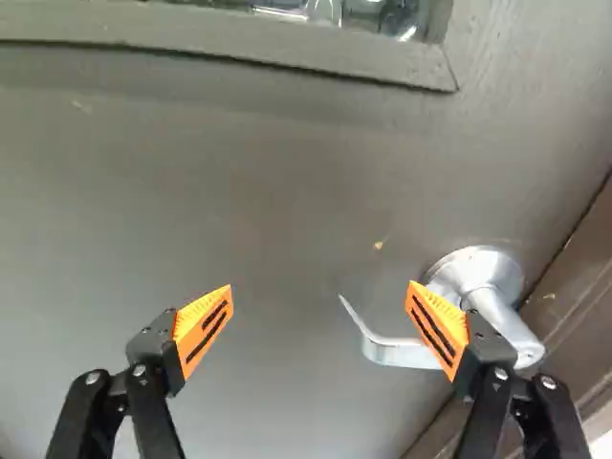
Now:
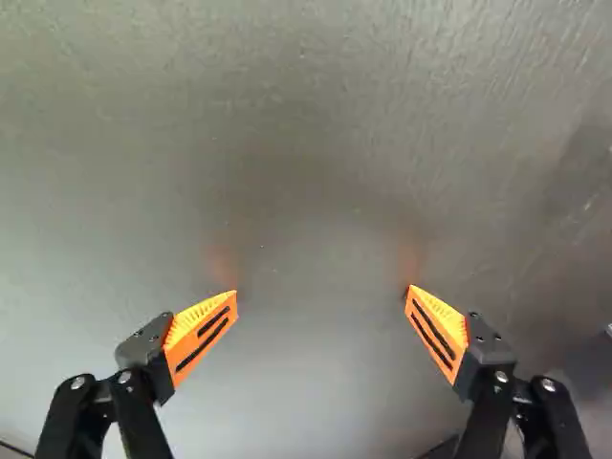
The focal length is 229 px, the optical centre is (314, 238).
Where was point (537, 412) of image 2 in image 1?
on the gripper
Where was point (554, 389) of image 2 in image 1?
on the gripper
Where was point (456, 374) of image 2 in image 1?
on the gripper
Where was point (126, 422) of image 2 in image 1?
on the gripper
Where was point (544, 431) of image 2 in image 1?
on the gripper
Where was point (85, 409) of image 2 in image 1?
on the gripper
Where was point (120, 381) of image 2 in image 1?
on the gripper
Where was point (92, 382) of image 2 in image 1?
on the gripper
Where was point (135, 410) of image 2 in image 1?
on the gripper
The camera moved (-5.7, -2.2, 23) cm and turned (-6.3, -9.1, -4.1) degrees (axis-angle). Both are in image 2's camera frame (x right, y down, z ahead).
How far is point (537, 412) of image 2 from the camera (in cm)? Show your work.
In image 1: it moves with the camera, so can't triangulate
Estimated depth ≈ 9.1 cm
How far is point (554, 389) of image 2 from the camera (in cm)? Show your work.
In image 1: it moves with the camera, so can't triangulate
Estimated depth ≈ 9.5 cm
